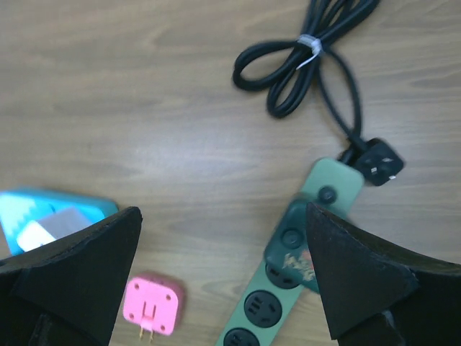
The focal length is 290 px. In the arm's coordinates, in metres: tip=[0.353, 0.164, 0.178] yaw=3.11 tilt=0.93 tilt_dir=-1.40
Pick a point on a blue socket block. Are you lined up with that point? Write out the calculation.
Blue socket block: at (24, 205)
Spot straight below the gripper: (266, 197)
Error right in the image ≈ -0.265 m
Error up in the image ≈ -0.005 m
Image right, in the arm's axes = (cos(yaw), sin(yaw)) = (cos(3.11), sin(3.11)) = (-1.000, 0.032)
Image up, in the arm's axes = (-sin(yaw), cos(yaw)) = (-0.032, -1.000)
Move = error right · image right + error up · image up = -0.265 · (-1.000, 0.032) + (-0.005) · (-0.032, -1.000) = (0.265, -0.003) m
Goal = tip + move = (0.353, 0.164) + (0.265, -0.003) = (0.618, 0.161) m
Length of the move = √(0.265² + (-0.003)²) = 0.265 m
Lined up (within 0.02 m)? 0.265 ≥ 0.02, so no
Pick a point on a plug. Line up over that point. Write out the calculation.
Plug: at (379, 163)
Spot straight below the gripper: (266, 197)
Error right in the image ≈ 0.103 m
Error up in the image ≈ 0.030 m
Image right, in the arm's axes = (cos(yaw), sin(yaw)) = (cos(3.11), sin(3.11)) = (-1.000, 0.032)
Image up, in the arm's axes = (-sin(yaw), cos(yaw)) = (-0.032, -1.000)
Move = error right · image right + error up · image up = 0.103 · (-1.000, 0.032) + 0.030 · (-0.032, -1.000) = (-0.104, -0.027) m
Goal = tip + move = (0.353, 0.164) + (-0.104, -0.027) = (0.249, 0.137) m
Length of the move = √((-0.104)² + (-0.027)²) = 0.107 m
Lined up before moving (within 0.02 m)? 0.107 ≥ 0.02, so no
